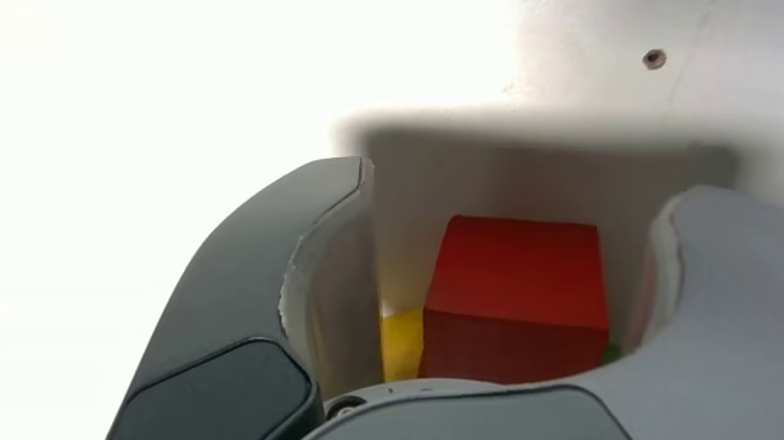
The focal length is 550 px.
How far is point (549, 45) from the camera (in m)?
0.125
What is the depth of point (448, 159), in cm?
14.7
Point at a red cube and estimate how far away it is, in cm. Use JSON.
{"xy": [517, 298], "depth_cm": 12.6}
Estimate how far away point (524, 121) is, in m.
0.136
